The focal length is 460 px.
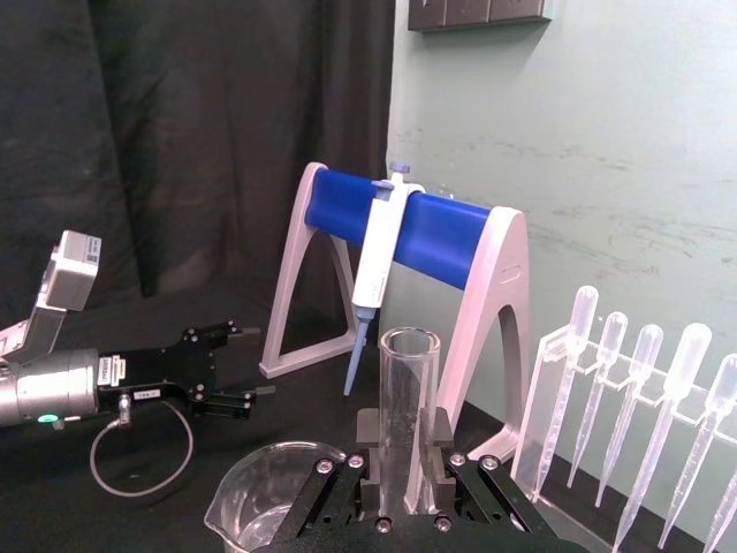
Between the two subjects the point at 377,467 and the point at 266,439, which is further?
the point at 266,439

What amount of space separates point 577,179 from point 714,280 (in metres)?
0.228

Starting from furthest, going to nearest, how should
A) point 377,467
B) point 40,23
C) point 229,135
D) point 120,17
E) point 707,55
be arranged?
point 229,135 → point 120,17 → point 40,23 → point 707,55 → point 377,467

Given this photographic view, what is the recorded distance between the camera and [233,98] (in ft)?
2.562

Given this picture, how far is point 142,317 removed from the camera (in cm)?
74.3

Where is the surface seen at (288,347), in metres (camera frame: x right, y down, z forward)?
(-0.120, 0.106, 0.688)

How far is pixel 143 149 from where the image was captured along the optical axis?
72.9 centimetres

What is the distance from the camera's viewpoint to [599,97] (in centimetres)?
63.8

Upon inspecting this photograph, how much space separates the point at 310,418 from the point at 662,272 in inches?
20.71

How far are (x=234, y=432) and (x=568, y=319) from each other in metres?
0.562

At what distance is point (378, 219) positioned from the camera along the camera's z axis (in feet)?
1.345

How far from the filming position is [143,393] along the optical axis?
1.303ft

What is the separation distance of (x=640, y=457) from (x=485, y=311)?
1.858 ft

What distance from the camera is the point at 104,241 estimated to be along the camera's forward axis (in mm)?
736

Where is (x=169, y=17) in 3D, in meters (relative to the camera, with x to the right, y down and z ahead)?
(-0.302, -0.397, 0.686)

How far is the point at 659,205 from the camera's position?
61.8cm

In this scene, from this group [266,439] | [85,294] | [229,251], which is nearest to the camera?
[85,294]

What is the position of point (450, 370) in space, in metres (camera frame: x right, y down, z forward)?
(0.069, 0.077, 0.376)

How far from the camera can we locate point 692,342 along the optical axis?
0.271 metres

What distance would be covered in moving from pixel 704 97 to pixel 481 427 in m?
0.487

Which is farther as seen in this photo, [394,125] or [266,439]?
[394,125]

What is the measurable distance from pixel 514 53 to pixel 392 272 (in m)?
0.513

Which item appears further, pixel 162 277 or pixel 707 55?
pixel 162 277
